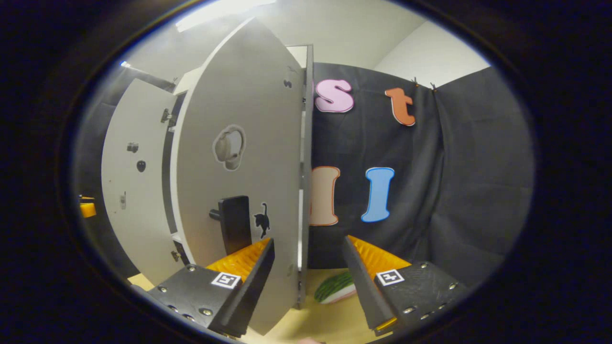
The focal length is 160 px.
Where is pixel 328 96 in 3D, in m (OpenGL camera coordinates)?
(0.104, 0.435, -0.645)

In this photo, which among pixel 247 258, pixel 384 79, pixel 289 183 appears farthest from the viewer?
pixel 384 79

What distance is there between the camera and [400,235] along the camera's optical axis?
2.375ft

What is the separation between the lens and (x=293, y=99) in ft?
0.90

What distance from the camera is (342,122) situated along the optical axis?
656 mm

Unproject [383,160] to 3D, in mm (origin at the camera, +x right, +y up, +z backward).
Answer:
(375, 85, -677)

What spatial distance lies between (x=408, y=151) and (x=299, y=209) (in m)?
0.70

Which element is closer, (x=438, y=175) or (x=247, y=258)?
(x=247, y=258)

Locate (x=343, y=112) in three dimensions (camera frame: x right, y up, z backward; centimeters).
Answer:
(17.4, 33.7, -65.2)

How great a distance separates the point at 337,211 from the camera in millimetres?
694

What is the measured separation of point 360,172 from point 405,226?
48.4 cm

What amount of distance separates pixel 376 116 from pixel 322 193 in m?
0.51

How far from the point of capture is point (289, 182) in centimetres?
27.7

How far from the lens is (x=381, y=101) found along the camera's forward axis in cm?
65.1

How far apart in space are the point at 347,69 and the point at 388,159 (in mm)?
604

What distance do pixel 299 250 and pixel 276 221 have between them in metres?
0.15

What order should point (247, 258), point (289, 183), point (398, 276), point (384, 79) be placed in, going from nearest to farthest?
point (398, 276), point (247, 258), point (289, 183), point (384, 79)

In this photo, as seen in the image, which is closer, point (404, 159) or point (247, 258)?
point (247, 258)

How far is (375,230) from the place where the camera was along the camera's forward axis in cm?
71.6

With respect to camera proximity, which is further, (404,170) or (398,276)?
(404,170)

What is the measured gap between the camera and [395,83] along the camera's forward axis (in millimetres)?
648

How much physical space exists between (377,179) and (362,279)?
2.241 feet

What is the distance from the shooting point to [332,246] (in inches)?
28.15
